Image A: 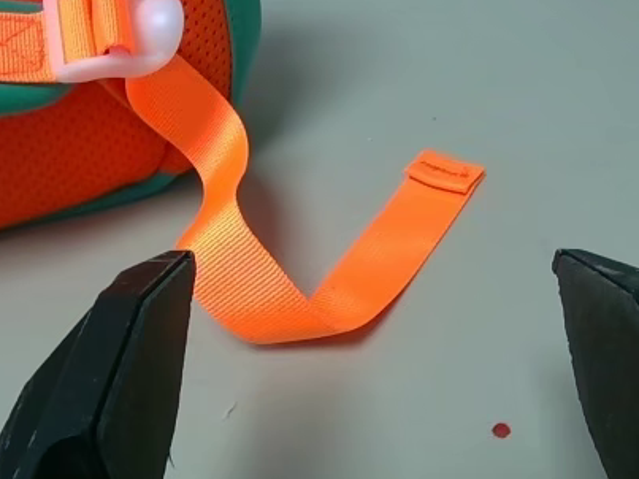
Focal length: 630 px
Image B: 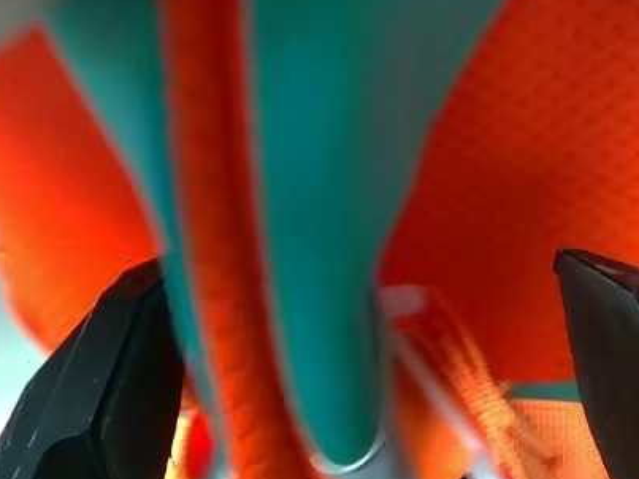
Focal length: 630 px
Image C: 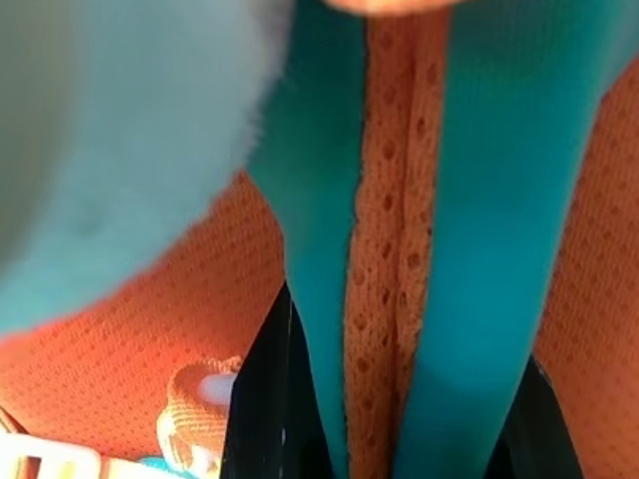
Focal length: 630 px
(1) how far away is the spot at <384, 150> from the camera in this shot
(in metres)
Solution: 0.063m
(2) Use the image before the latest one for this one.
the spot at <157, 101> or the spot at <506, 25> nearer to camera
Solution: The spot at <157, 101>
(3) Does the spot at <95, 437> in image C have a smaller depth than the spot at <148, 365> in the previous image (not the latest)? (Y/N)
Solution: N
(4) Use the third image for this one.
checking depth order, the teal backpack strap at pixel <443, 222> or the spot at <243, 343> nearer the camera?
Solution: The teal backpack strap at pixel <443, 222>
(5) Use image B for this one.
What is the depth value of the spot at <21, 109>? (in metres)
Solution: 0.130m
